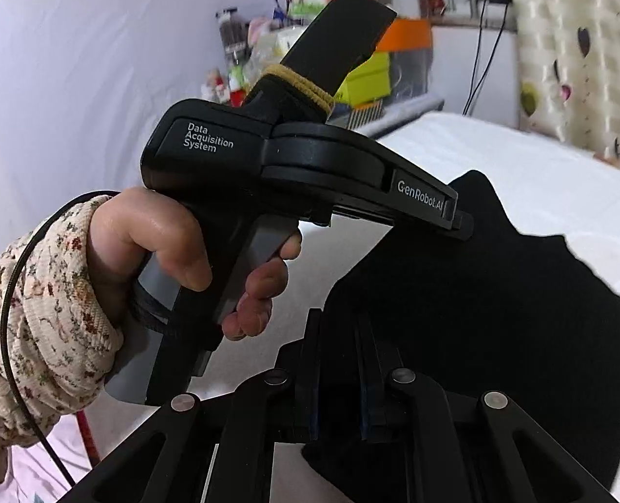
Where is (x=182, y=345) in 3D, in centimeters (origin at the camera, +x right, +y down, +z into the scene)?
(-5.5, 4.1, 11.7)

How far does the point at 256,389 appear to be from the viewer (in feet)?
0.24

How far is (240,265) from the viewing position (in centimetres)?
11.8

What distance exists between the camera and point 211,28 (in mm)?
813

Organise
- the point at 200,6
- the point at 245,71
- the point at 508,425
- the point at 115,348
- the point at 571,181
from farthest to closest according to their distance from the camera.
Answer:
the point at 200,6
the point at 245,71
the point at 571,181
the point at 115,348
the point at 508,425

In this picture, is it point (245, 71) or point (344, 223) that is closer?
point (344, 223)

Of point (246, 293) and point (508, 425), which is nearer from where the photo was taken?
point (508, 425)

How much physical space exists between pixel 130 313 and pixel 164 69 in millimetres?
1041

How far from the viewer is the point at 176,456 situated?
1.96 inches

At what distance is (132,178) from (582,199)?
1.21 meters

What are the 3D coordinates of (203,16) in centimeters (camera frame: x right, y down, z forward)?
(-39.8, -81.8, 76.9)

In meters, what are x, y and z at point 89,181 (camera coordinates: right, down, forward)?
(-0.776, -0.234, 0.822)

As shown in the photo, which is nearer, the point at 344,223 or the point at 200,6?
the point at 344,223

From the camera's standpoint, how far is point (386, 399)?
70 millimetres

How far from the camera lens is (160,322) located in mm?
112

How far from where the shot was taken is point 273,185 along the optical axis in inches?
3.49

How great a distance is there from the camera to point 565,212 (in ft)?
0.79

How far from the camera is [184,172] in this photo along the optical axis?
82 millimetres

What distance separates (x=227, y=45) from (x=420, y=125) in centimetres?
81.9

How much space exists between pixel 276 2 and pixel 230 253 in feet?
3.66

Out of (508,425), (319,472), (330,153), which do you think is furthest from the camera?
(319,472)

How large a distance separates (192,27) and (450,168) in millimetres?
1001

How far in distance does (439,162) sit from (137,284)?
37.0cm
